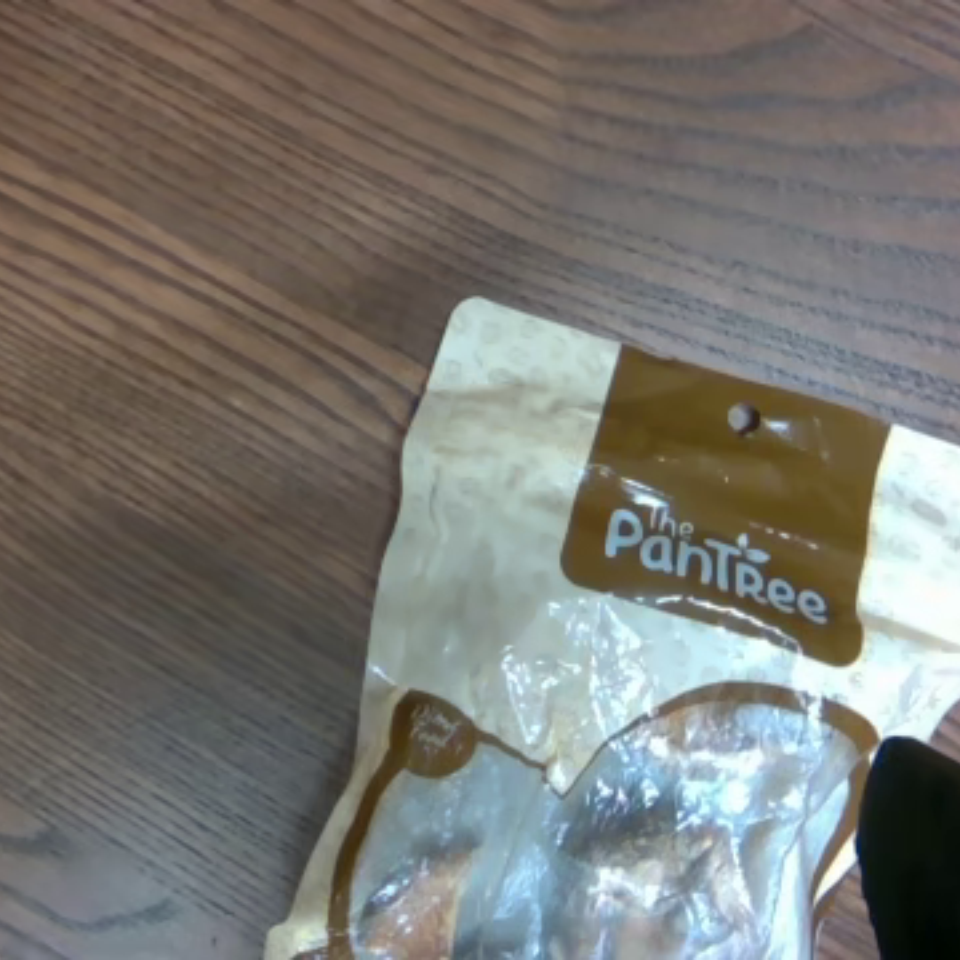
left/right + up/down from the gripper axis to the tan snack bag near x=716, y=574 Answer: The gripper should go 3.0 in right and 1.3 in down.
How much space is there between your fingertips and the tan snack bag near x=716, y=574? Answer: The gap is 5.1 in.
